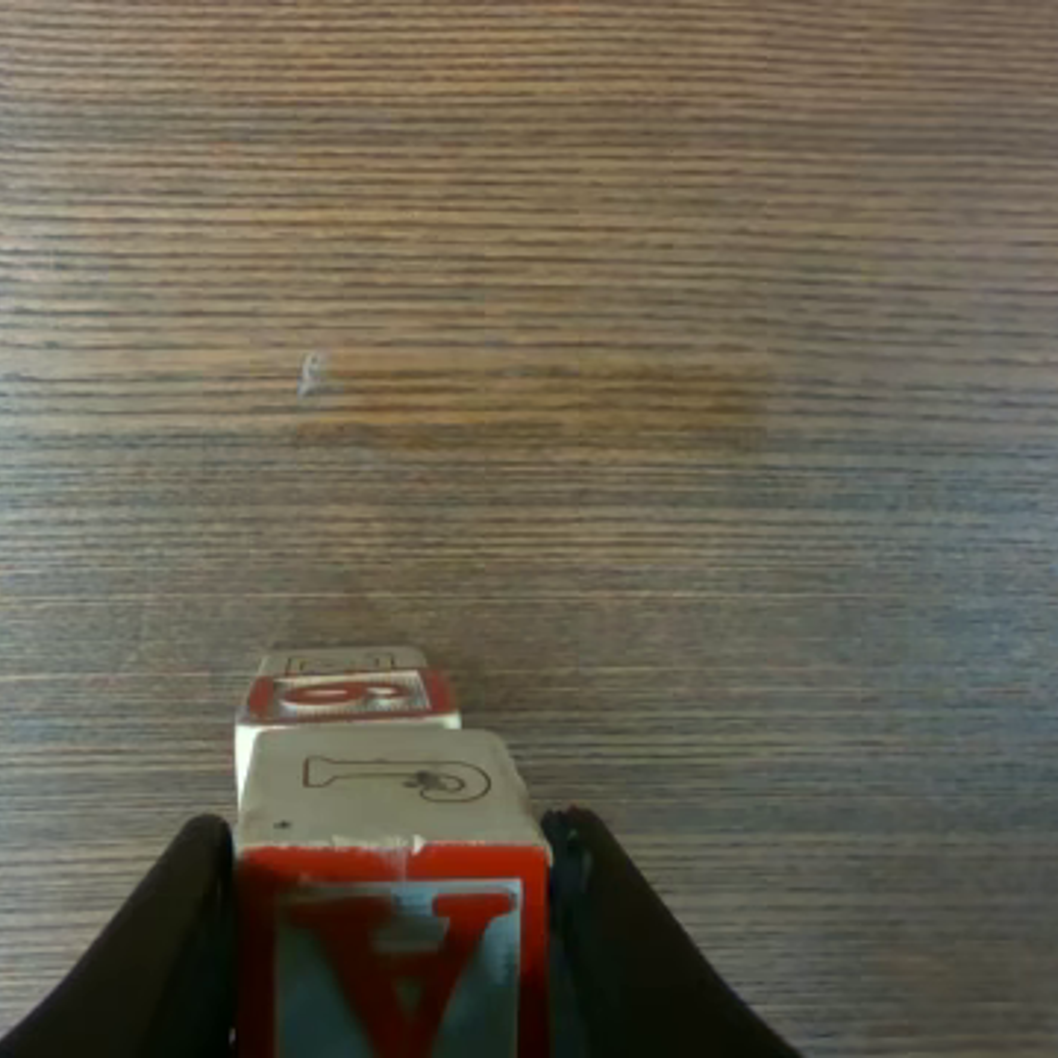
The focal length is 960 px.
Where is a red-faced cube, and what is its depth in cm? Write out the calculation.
Position in the image: (386, 836)
Endpoints: (236, 891), (545, 891)
Span in pixels = 545 - 236 = 309 px
Real span ~ 2.7 cm
Distance from the camera = focal length * real span / span in pixels = 960 * 2.7 / 309 = 8.4 cm
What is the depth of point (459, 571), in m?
0.181
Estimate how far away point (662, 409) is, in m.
0.181
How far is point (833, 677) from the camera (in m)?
0.186
